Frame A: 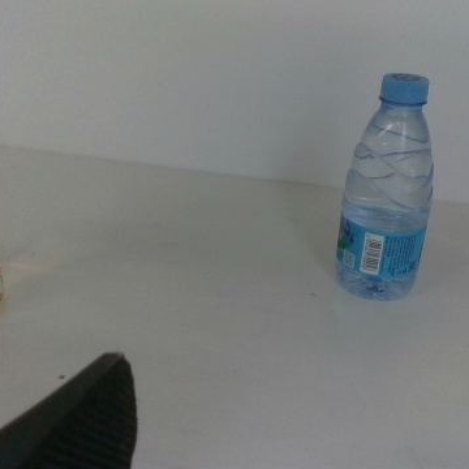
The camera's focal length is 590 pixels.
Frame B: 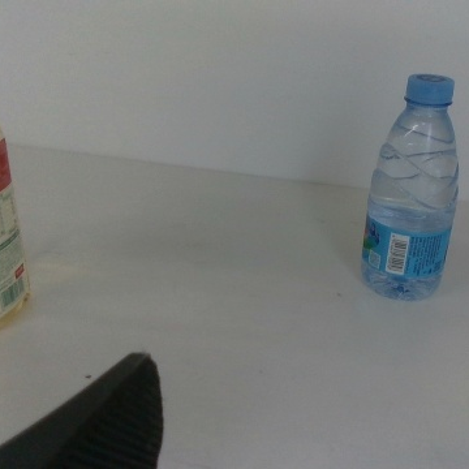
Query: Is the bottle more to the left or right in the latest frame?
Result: right
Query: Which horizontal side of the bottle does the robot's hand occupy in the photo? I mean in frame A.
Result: left
